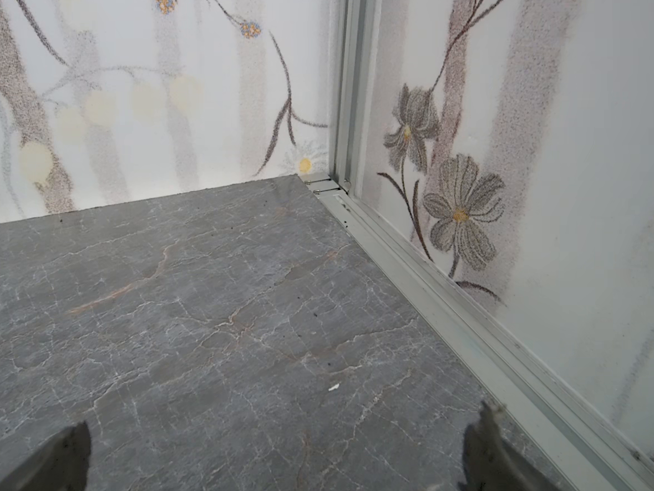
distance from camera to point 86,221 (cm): 38.9
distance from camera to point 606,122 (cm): 26.7
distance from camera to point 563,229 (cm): 30.8
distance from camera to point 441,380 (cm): 26.7
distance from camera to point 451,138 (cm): 38.4
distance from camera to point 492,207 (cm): 35.9
